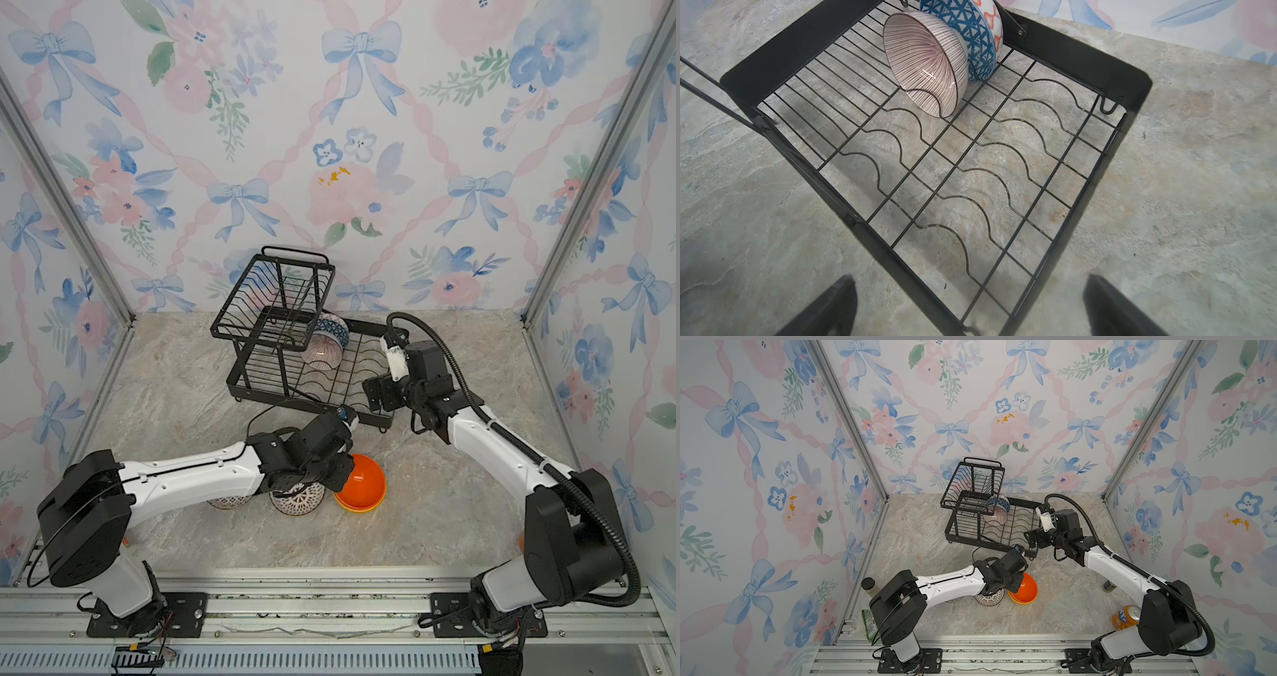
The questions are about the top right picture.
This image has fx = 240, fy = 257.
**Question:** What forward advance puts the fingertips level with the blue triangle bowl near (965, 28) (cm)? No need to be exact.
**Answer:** 22

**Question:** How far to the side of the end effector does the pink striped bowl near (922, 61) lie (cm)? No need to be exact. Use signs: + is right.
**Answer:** -6

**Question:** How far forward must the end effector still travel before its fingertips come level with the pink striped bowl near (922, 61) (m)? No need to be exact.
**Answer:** 0.26

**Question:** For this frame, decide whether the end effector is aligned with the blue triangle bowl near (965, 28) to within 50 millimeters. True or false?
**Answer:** false

